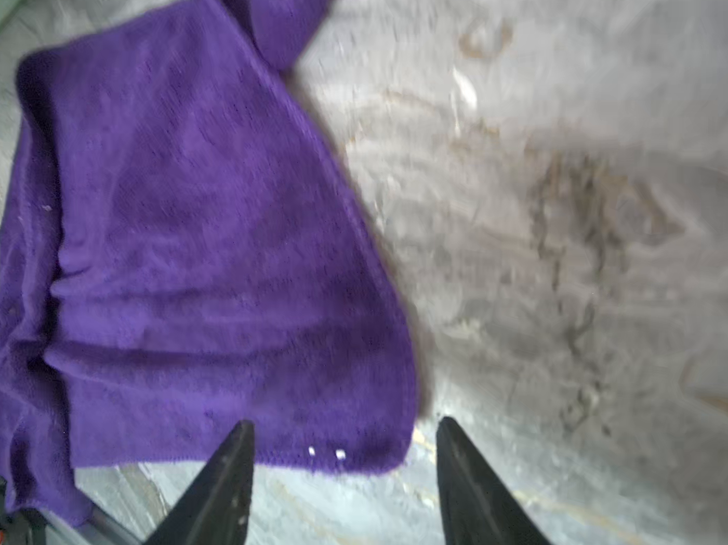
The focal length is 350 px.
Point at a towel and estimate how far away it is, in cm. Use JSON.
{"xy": [197, 302], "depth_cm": 15.6}
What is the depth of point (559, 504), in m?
0.10
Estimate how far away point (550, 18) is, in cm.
9.4
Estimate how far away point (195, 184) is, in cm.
14.9
